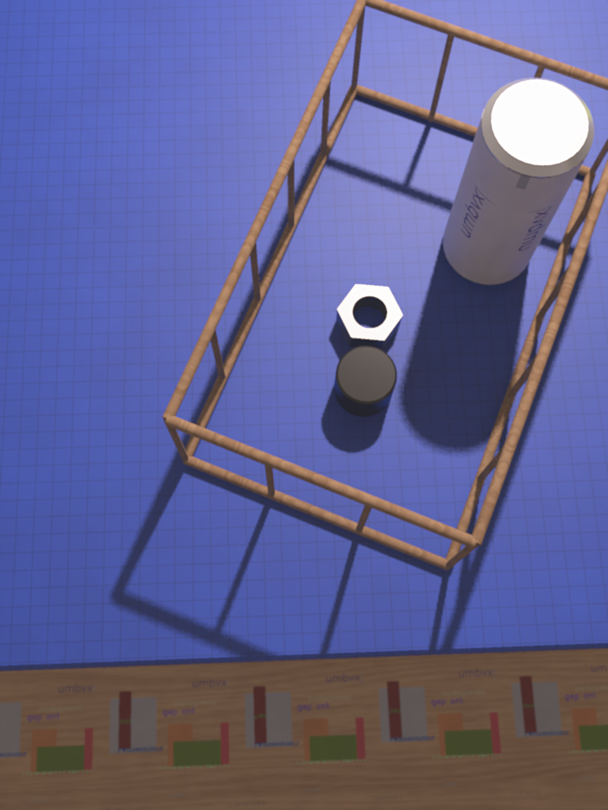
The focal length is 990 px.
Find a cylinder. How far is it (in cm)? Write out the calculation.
Position in the image: (365, 380)
Opposite edges: (353, 414), (375, 347)
Size in pixels = sqrt((375 - 353)^2 + (414 - 347)^2) = 71 px
True size: about 4.0 cm
Depth = focal length * true size / size in pixels = 990 * 4.0 / 71 = 55.8 cm
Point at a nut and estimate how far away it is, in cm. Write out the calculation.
Position in the image: (376, 301)
Opposite edges: (336, 314), (400, 319)
Size in pixels = sqrt((400 - 336)^2 + (319 - 314)^2) = 64 px
True size: about 3.6 cm
Depth = focal length * true size / size in pixels = 990 * 3.6 / 64 = 55.7 cm
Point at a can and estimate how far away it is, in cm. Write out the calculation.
Position in the image: (515, 178)
Opposite edges: (468, 158), (560, 204)
Size in pixels = sqrt((560 - 468)^2 + (204 - 158)^2) = 103 px
True size: about 5.2 cm
Depth = focal length * true size / size in pixels = 990 * 5.2 / 103 = 50.0 cm
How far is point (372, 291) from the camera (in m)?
0.563
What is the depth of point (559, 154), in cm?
45.7
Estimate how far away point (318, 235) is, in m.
0.591
